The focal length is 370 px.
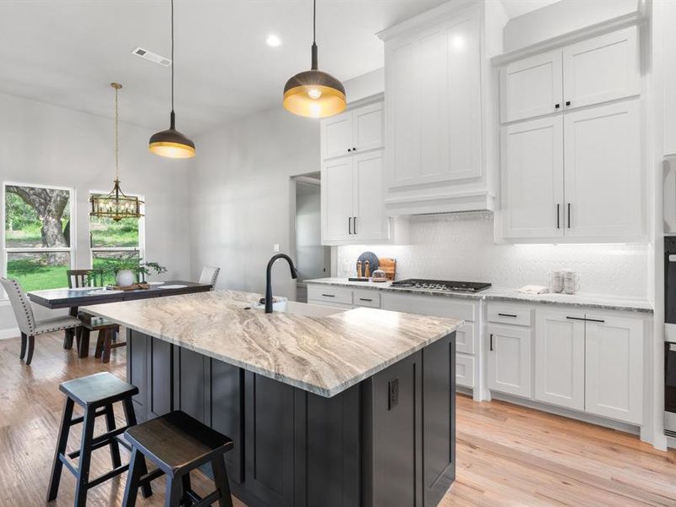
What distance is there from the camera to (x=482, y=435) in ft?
8.15

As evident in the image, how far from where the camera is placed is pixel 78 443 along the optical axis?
99.9 inches

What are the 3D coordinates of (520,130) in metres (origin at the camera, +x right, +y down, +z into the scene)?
(1.48, -1.00, 2.94)

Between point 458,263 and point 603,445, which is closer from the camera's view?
point 603,445

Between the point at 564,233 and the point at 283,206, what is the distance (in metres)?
3.70

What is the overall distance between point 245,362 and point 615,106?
294 cm

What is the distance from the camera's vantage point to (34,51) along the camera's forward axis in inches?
161

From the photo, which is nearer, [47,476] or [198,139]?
[47,476]

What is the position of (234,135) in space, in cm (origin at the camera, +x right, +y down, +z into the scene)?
(-172, -196, 623)

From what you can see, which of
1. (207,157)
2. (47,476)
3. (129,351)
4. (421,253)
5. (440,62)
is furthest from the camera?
(207,157)

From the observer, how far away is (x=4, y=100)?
17.0 ft

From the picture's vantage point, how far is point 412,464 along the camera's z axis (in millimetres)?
1599

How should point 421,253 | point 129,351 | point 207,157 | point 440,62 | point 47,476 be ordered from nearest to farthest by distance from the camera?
1. point 47,476
2. point 129,351
3. point 440,62
4. point 421,253
5. point 207,157

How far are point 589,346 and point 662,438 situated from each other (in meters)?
0.64

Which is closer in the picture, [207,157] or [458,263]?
[458,263]

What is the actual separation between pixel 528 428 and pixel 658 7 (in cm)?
286

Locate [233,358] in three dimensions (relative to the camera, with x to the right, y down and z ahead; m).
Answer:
(-0.37, 0.38, 1.34)

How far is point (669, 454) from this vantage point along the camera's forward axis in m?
2.20

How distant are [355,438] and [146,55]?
14.8 ft

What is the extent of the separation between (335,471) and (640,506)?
1605 millimetres

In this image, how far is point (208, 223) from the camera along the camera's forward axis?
22.2 feet

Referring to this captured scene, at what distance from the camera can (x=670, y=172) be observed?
2.18 meters

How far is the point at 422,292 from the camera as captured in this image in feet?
10.7
